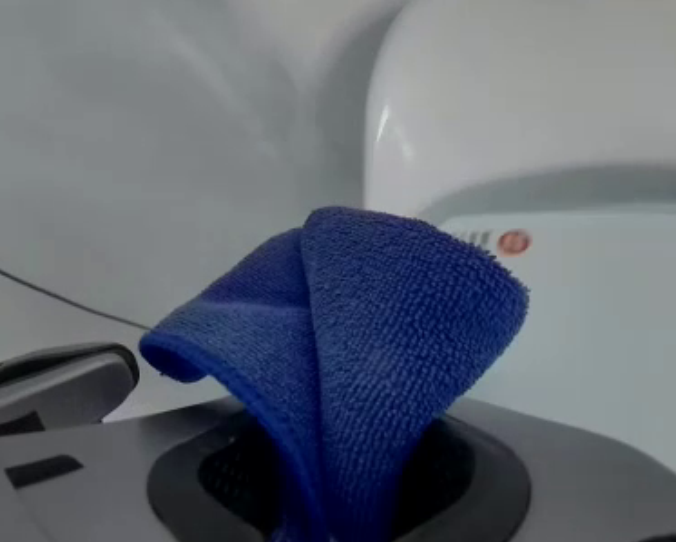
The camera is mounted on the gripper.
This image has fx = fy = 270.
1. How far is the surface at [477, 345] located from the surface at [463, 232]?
The vector from the surface at [477, 345] to the surface at [463, 232] has a length of 15.9 cm.
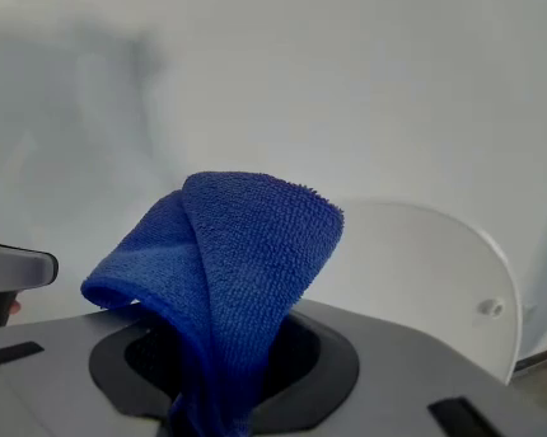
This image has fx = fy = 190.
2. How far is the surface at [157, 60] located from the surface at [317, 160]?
The vector from the surface at [157, 60] to the surface at [317, 160] has a length of 58.2 cm.
